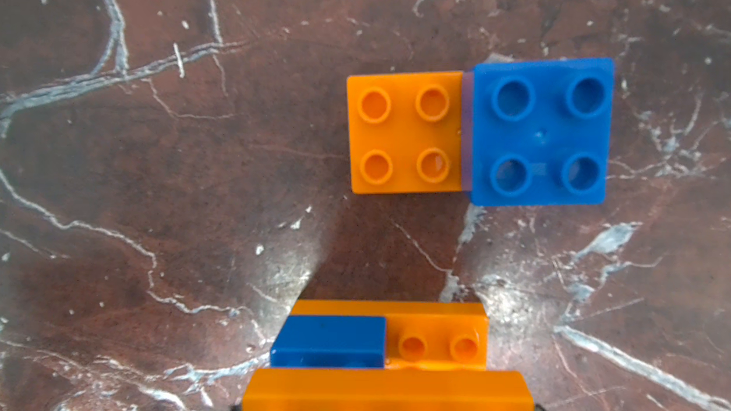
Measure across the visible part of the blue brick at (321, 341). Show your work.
True size: about 3.1 cm
Endpoints: (274, 341), (386, 342)
Size in pixels = sqrt((386 - 274)^2 + (342 - 341)^2) = 112 px
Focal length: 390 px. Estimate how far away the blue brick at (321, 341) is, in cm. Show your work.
Depth = focal length * true size / size in pixels = 390 * 3.1 / 112 = 10.8 cm
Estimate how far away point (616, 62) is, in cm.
11.6
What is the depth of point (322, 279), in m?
0.13
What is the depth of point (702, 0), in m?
0.11
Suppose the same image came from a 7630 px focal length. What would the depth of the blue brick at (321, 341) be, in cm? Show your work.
Depth = focal length * true size / size in pixels = 7630 * 3.1 / 112 = 211.2 cm
